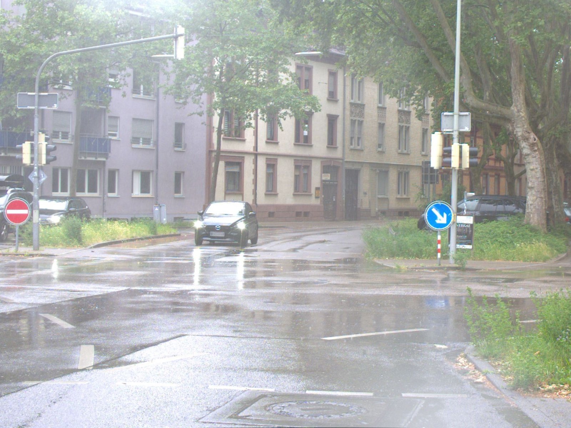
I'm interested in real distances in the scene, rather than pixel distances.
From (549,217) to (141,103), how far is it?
3496cm

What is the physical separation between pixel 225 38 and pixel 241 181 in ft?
46.7

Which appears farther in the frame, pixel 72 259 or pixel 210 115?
pixel 210 115

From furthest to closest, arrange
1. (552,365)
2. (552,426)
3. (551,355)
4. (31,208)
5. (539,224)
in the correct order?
(539,224) → (31,208) → (551,355) → (552,365) → (552,426)

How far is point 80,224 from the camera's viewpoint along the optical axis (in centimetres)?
3539

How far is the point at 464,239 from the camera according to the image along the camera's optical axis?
97.4 feet

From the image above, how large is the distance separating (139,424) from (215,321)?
5.76 metres

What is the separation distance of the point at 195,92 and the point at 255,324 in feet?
170

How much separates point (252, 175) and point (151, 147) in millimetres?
9959

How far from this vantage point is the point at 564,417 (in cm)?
852

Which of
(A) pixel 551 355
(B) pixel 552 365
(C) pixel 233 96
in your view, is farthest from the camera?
(C) pixel 233 96

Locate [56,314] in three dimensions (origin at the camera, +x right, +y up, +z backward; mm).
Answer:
(-5629, -2452, -30182)

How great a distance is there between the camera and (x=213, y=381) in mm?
9641

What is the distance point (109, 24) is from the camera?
51691 millimetres

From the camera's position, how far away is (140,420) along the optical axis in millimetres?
8005

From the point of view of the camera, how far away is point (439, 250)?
32310 mm

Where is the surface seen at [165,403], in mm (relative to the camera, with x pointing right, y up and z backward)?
(-840, -1312, -8545)

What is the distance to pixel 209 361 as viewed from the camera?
10.7 meters

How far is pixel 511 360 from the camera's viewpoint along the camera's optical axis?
10.7 meters

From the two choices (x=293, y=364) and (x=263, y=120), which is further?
(x=263, y=120)

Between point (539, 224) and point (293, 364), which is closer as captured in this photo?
point (293, 364)

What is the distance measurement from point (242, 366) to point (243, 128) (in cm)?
5691

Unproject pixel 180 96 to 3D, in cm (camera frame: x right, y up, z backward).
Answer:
(-601, 665, -6979)
